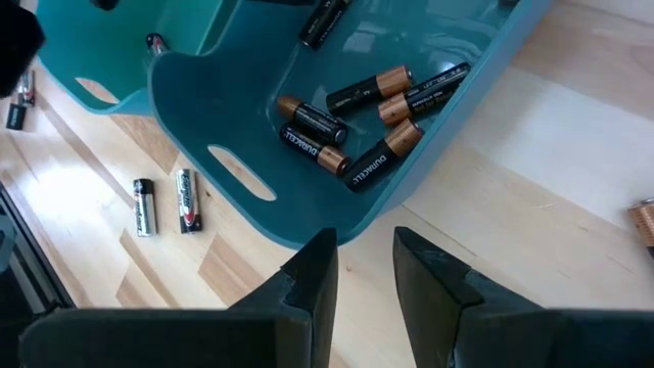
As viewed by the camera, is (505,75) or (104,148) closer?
(505,75)

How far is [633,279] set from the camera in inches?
5.36

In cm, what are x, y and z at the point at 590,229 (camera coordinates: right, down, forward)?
(11.4, 1.8, 14.4)

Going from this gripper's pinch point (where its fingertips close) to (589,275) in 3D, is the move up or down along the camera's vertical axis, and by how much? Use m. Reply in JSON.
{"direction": "down", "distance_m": 0.020}

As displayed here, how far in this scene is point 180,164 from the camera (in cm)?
27.5

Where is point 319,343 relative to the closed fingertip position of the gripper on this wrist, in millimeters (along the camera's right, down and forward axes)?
(-13, 14, -41)

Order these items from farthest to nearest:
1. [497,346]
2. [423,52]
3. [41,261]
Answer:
[41,261], [423,52], [497,346]

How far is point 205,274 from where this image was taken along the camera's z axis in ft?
0.836

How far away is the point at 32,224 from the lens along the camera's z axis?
0.399m

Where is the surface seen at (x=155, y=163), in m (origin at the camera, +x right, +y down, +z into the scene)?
(-0.152, -0.021, 0.290)

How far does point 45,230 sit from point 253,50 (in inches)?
14.12

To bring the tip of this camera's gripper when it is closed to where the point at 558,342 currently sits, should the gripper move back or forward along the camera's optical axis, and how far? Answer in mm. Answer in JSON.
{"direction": "back", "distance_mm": 72}

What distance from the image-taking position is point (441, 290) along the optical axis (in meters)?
0.067

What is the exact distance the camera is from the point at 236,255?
24.0 centimetres

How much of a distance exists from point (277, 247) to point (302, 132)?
0.258 ft

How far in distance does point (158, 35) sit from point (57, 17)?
0.222 ft

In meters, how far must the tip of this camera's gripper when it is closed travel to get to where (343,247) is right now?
0.093

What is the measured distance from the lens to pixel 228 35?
0.192 metres

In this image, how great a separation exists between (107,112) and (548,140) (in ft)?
0.761

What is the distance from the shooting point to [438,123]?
105mm

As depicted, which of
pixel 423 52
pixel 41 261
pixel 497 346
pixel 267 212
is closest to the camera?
pixel 497 346

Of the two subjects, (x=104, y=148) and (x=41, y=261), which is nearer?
(x=104, y=148)

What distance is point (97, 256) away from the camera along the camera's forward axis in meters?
0.328

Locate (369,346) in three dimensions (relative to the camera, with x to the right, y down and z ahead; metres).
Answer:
(0.023, 0.091, 0.189)

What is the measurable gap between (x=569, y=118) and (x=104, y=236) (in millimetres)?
379

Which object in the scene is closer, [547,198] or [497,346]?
[497,346]

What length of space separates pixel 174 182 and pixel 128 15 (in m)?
0.141
